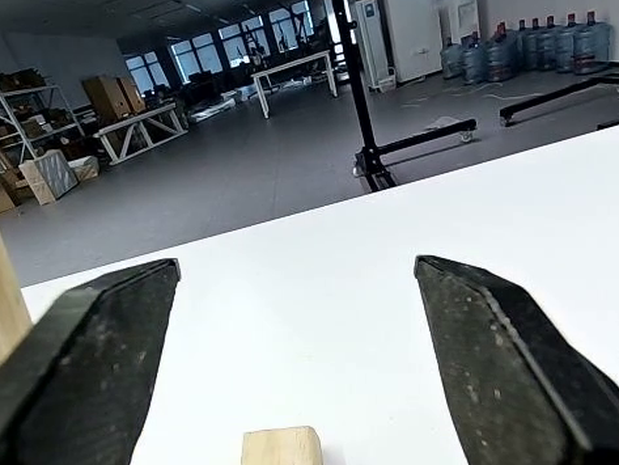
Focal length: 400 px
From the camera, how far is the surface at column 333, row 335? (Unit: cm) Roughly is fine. 27 cm from the camera.
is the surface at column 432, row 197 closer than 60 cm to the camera yes
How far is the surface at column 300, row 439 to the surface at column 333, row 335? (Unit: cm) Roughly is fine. Somewhere around 10 cm.
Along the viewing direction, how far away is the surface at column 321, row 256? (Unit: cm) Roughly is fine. Somewhere near 38 cm.
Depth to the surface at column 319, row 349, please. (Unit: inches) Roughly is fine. The depth is 10 in.
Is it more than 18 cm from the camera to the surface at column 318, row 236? yes
